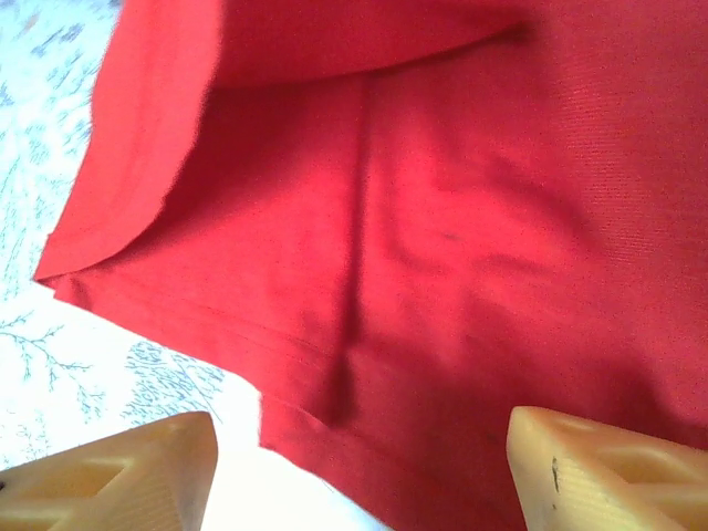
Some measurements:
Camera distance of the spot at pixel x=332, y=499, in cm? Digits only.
13.6
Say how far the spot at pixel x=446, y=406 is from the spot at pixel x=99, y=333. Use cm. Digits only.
16.0
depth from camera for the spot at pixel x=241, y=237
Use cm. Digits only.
18.2
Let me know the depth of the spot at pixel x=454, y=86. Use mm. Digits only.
171
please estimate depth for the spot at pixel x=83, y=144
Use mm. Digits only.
253
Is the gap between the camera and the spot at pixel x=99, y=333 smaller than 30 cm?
yes
